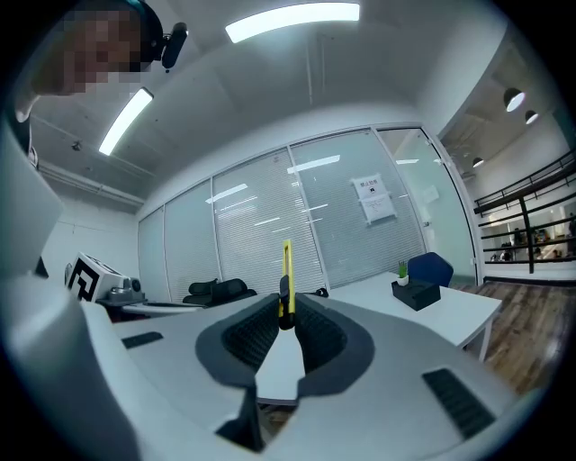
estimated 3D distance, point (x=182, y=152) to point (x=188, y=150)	18 cm
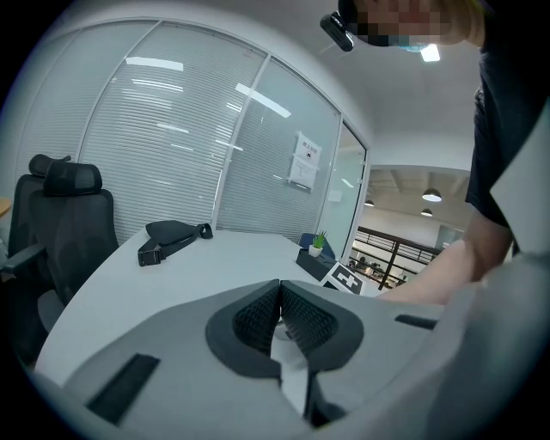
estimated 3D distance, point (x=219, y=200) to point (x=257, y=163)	39 cm
